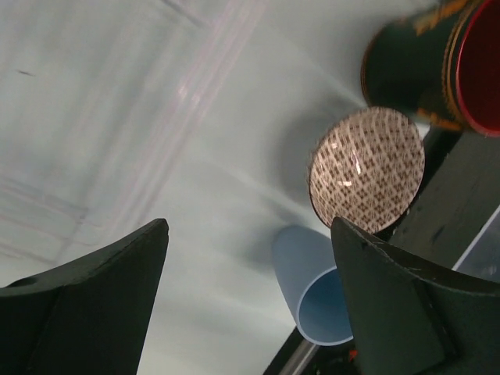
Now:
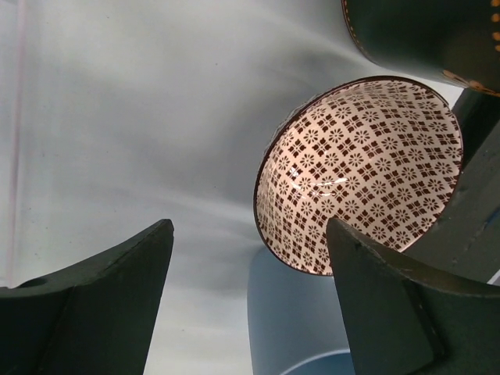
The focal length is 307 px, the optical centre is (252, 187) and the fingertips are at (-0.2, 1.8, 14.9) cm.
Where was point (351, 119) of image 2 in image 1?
[359, 139]
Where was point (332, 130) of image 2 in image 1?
[347, 146]
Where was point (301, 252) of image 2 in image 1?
[325, 215]
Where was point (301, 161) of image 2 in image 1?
[325, 163]
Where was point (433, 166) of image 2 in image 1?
[407, 173]
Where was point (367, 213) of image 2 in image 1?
[364, 204]
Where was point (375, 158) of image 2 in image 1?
[370, 170]
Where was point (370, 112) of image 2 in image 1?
[371, 135]
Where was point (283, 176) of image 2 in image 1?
[314, 170]
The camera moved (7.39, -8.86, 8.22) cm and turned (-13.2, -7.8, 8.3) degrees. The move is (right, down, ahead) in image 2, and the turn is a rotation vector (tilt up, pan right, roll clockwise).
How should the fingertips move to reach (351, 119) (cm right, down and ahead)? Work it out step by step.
Match in image 1: (359, 139)
Lens distortion: small
With the camera's turn undone = (359, 139) rotated by (13.2, 7.8, -8.3) degrees = (404, 36)
Shift in y = 36 - 119 = -83 px
Pixels from centre = 36 - 187 = -151 px
Depth = (focal length * move down - pixels from centre * move ahead) / shift = (307 * (-8.86) - (-151) * 8.22) / (-83) = (-2720.02 - (-1241.22)) / (-83) = -1478.8 / (-83) = 17.8 cm
Right of the camera = (x - centre x) * depth / focal length = (351 - 252) * 17.8 / 307 = 5.7 cm
Down from the camera = (y - centre y) * depth / focal length = (119 - 187) * 17.8 / 307 = -3.9 cm
From the fingertips = (right, down, depth) - fingertips = (5.7, -3.9, 17.8) - (-0.2, 1.8, 14.9) = (5.9, -5.7, 2.9) cm
Between the fingers? no
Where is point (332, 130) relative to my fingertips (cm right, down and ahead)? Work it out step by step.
Match in image 1: (347, 146)
Lens distortion: small
With the camera's turn undone = (347, 146) rotated by (13.2, 7.8, -8.3) degrees = (390, 47)
Shift in y = 47 - 130 = -83 px
Pixels from centre = 47 - 187 = -140 px
Depth = (focal length * move down - pixels from centre * move ahead) / shift = (307 * (-8.86) - (-140) * 8.22) / (-83) = (-2720.02 - (-1150.8)) / (-83) = -1569.22 / (-83) = 18.9 cm
Right of the camera = (x - centre x) * depth / focal length = (332 - 252) * 18.9 / 307 = 4.9 cm
Down from the camera = (y - centre y) * depth / focal length = (130 - 187) * 18.9 / 307 = -3.5 cm
From the fingertips = (right, down, depth) - fingertips = (4.9, -3.5, 18.9) - (-0.2, 1.8, 14.9) = (5.1, -5.3, 4.0) cm
Between the fingers? no
